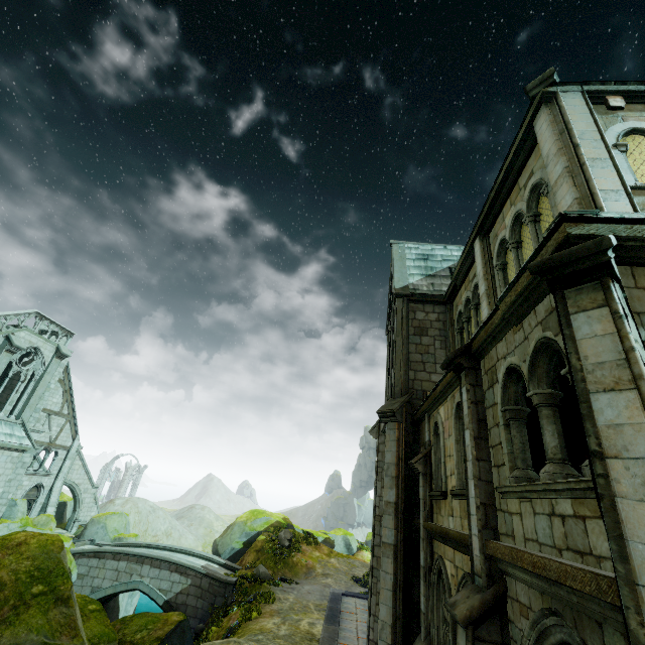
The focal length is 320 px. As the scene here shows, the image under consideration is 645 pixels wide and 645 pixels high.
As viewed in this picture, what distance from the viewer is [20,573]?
9.00 meters

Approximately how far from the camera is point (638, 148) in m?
6.83

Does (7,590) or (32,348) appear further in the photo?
(32,348)

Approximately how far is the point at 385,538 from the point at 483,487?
6819 mm

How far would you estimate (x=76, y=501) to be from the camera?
29.5m

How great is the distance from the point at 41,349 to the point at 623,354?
28534 mm

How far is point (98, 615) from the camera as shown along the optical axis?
418 inches

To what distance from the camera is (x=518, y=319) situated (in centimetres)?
513

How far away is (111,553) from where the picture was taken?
21.0 meters

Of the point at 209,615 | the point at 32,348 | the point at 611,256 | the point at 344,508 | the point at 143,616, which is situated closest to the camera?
the point at 611,256

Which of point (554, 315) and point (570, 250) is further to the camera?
point (554, 315)

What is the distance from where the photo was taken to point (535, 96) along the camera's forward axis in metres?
7.41

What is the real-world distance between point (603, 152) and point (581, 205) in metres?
1.37

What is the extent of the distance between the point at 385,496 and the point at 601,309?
33.7 feet

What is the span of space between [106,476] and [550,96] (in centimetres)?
10044

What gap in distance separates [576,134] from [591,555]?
7.26 metres

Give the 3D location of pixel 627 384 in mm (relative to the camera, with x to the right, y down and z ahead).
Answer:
(2751, 559, 2910)

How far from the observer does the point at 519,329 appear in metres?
5.12

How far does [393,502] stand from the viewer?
1108 cm

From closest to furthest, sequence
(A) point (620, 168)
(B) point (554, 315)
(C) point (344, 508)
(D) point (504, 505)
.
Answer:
1. (B) point (554, 315)
2. (D) point (504, 505)
3. (A) point (620, 168)
4. (C) point (344, 508)

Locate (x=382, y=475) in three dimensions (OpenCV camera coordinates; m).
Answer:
(2.77, 7.05, 14.88)

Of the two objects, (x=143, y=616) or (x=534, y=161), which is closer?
(x=534, y=161)

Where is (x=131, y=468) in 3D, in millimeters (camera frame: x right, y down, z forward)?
(-46524, 35476, 78562)
